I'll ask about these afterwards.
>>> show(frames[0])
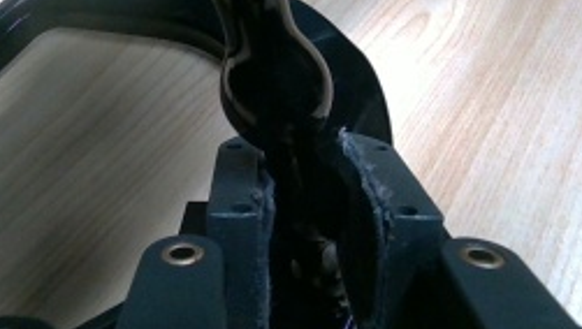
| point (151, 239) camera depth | 16cm |
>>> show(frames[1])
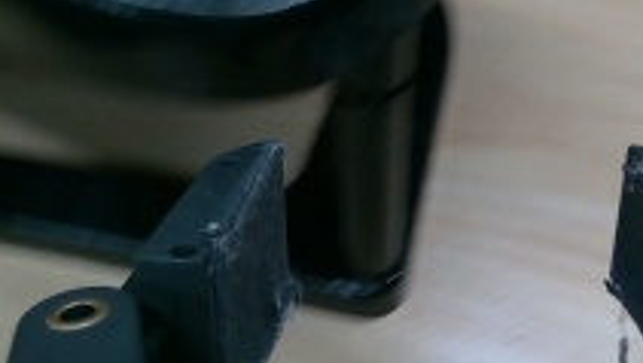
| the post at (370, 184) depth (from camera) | 16cm |
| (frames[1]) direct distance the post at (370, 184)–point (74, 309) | 9cm |
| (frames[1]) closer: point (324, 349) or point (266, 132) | point (324, 349) |
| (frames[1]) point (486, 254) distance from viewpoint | 20cm |
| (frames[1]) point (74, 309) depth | 7cm |
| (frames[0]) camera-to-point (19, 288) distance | 15cm |
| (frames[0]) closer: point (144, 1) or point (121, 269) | point (121, 269) |
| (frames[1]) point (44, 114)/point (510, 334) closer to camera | point (510, 334) |
